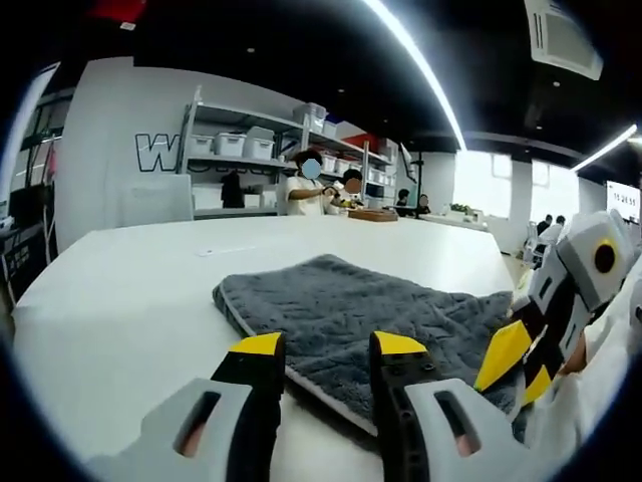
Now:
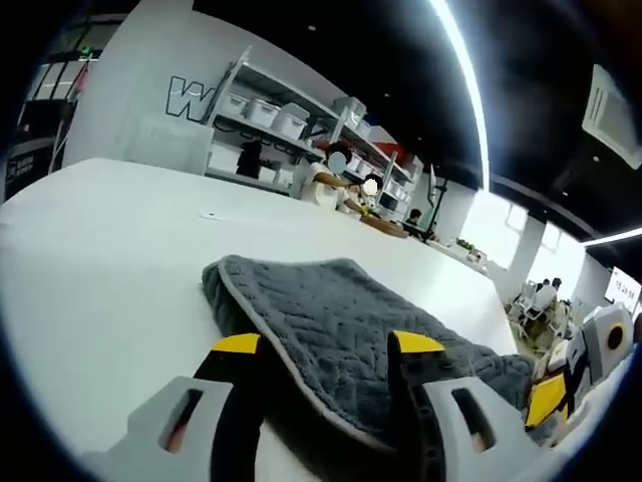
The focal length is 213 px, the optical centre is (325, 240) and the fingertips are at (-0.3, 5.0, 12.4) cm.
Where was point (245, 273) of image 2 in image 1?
[238, 287]
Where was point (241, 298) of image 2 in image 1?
[233, 310]
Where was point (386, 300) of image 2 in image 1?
[362, 278]
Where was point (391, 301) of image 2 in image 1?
[366, 277]
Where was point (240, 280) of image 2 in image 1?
[233, 296]
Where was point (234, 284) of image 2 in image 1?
[229, 300]
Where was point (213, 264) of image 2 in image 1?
[218, 285]
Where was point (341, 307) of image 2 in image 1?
[328, 293]
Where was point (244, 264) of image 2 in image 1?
[238, 280]
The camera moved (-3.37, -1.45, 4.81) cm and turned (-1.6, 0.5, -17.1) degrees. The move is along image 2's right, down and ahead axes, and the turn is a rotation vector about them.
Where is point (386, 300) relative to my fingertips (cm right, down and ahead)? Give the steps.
Match in image 1: (362, 278)
Lens distortion: too large to triangulate
Depth by eye ≈ 25.3 cm
Right of the camera ≈ 7.8 cm
Down from the camera ≈ 7.6 cm
Offset = (right, down, depth) - fingertips = (7.8, 7.6, 25.3) - (-0.3, 5.0, 12.4) = (8.1, 2.6, 12.9) cm
Between the fingers? no
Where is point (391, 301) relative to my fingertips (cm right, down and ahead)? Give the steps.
Match in image 1: (366, 277)
Lens distortion: too large to triangulate
Depth by eye ≈ 25.3 cm
Right of the camera ≈ 8.5 cm
Down from the camera ≈ 7.7 cm
Offset = (right, down, depth) - fingertips = (8.5, 7.7, 25.3) - (-0.3, 5.0, 12.4) = (8.8, 2.7, 12.9) cm
Between the fingers? no
